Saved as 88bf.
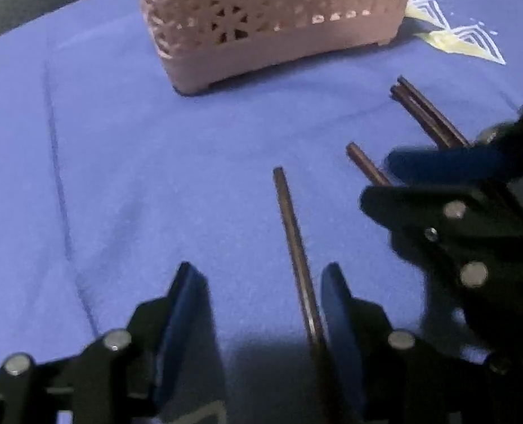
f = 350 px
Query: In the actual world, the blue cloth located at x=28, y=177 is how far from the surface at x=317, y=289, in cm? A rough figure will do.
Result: 15 centimetres
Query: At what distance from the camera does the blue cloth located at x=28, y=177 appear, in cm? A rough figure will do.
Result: 15 centimetres
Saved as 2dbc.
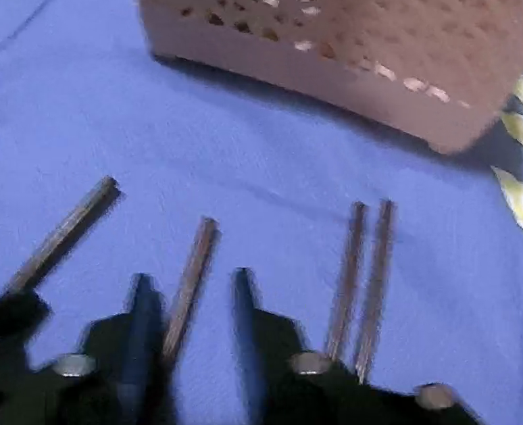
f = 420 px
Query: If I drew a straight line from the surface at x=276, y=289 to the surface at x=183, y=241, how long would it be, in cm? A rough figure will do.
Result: 4 centimetres
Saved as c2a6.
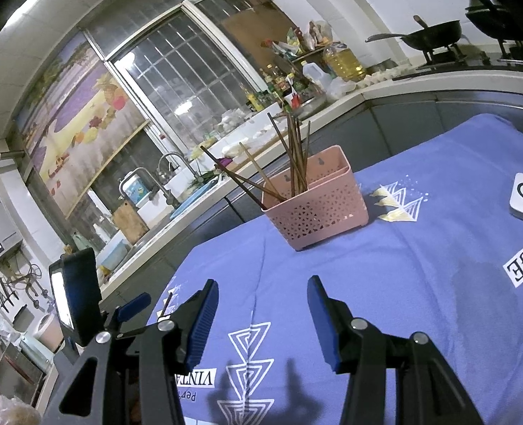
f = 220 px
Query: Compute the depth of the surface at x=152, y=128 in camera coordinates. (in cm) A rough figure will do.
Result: 125 centimetres
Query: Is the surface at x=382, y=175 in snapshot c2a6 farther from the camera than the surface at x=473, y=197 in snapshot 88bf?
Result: yes
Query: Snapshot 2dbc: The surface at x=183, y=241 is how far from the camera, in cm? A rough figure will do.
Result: 14 centimetres
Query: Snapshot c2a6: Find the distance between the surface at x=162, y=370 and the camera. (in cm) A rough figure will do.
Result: 5 centimetres
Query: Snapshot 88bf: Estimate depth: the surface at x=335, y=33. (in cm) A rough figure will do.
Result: 18 centimetres
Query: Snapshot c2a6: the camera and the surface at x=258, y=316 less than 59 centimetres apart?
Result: yes
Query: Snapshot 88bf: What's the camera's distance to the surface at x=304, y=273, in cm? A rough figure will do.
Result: 13 centimetres
